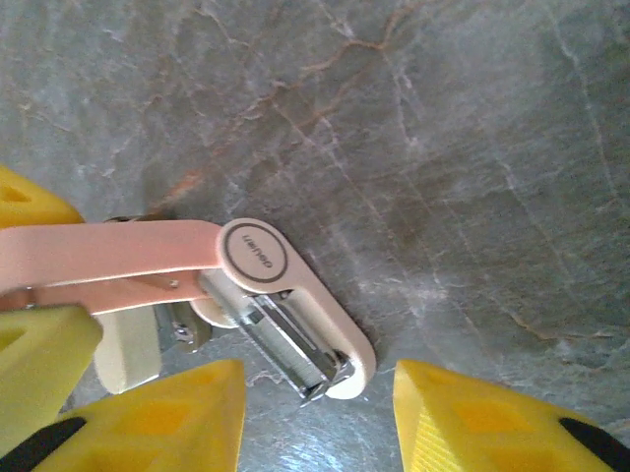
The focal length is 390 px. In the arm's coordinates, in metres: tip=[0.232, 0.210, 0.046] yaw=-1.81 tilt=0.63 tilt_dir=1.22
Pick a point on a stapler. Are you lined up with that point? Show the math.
Stapler: pixel (239, 272)
Where the gripper would land if lowered vertically: (379, 318)
Offset right in the image: about -0.032 m
Offset up in the image: about 0.016 m
Image right, in the arm's axes = (cos(yaw), sin(yaw)) = (cos(-1.81), sin(-1.81)) = (-0.237, -0.972)
Image up, in the arm's axes = (-sin(yaw), cos(yaw)) = (0.972, -0.237)
Move = offset right * image right + offset up * image up = -0.032 * (-0.237, -0.972) + 0.016 * (0.972, -0.237) = (0.023, 0.027) m
Goal = tip + move = (0.232, 0.210) + (0.023, 0.027) = (0.255, 0.237) m
Length of the move = sqrt(0.023^2 + 0.027^2) = 0.035 m
Lined up (within 0.02 m)? 0.035 >= 0.02, so no
